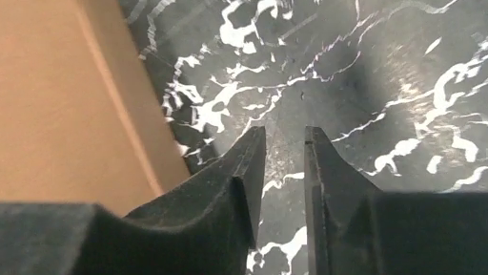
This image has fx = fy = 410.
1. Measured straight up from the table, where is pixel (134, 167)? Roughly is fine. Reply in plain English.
Pixel (134, 167) is 5cm above the table.
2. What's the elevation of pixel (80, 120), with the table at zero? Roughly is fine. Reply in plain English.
Relative to the table, the height of pixel (80, 120) is 7cm.
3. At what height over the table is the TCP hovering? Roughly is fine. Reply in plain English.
The fingertips are 10cm off the table.
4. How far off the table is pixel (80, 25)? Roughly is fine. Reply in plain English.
Pixel (80, 25) is 5cm above the table.
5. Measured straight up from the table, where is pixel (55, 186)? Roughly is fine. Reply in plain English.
Pixel (55, 186) is 9cm above the table.
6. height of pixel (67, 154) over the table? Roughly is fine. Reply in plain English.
Measured up from the table, pixel (67, 154) is at 8cm.
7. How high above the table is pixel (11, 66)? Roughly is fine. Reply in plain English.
Relative to the table, the height of pixel (11, 66) is 9cm.
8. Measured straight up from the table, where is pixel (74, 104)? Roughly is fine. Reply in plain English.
Relative to the table, the height of pixel (74, 104) is 7cm.
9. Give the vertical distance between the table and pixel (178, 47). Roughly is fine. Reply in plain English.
Pixel (178, 47) is 0cm above the table.
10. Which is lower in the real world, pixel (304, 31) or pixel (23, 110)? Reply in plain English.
The one that's lower is pixel (304, 31).
